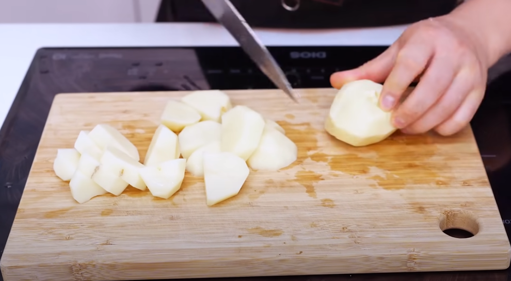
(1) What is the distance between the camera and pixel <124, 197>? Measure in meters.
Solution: That's 0.697 m.
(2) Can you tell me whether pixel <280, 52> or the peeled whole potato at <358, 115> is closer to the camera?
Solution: The peeled whole potato at <358, 115>, by the look of it.
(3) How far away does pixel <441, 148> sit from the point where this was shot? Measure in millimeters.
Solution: About 750 mm.
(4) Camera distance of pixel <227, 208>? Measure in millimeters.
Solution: Around 682 mm.
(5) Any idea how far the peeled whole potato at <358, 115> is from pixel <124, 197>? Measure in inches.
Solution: Around 9.1 in, point to point.
